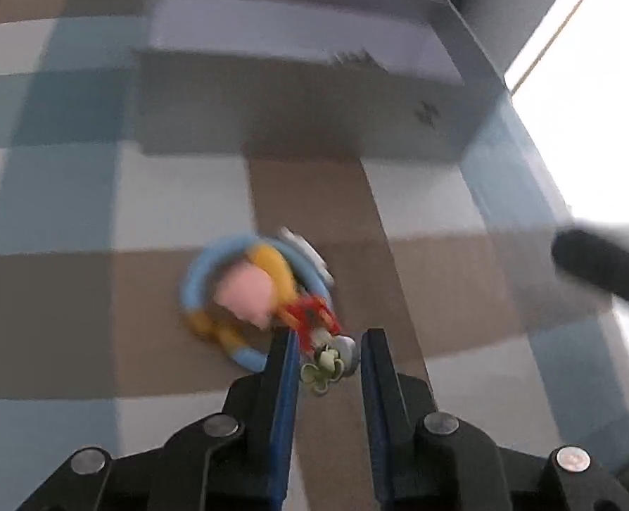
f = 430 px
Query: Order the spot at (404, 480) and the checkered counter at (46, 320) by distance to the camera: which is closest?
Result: The spot at (404, 480), it seems.
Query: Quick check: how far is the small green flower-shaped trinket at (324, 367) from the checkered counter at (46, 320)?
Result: Around 11.2 cm.
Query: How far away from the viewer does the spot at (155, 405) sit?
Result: Approximately 14.5 cm.
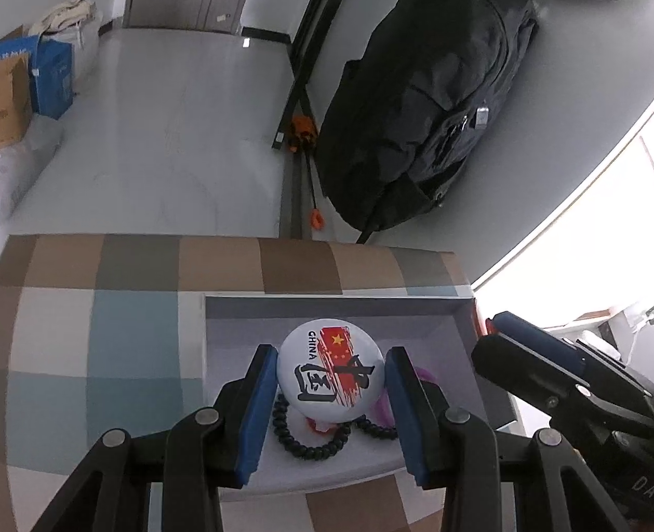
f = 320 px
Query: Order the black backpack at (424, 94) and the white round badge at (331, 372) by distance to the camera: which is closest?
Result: The white round badge, it seems.
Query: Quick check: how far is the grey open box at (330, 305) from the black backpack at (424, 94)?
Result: Around 29.9 cm.
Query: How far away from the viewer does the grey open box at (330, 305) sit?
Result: Approximately 17.7 cm.
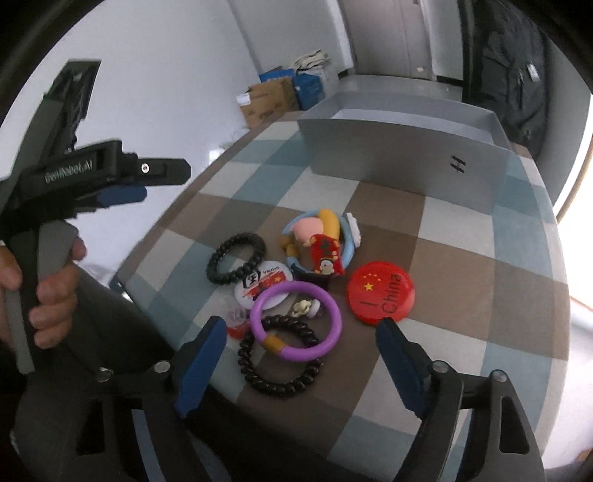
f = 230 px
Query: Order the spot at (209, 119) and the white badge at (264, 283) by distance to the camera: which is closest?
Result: The white badge at (264, 283), it seems.
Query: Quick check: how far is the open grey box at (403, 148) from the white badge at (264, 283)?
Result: Around 14.4 cm.
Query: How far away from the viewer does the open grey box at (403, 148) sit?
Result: Approximately 14.8 cm.
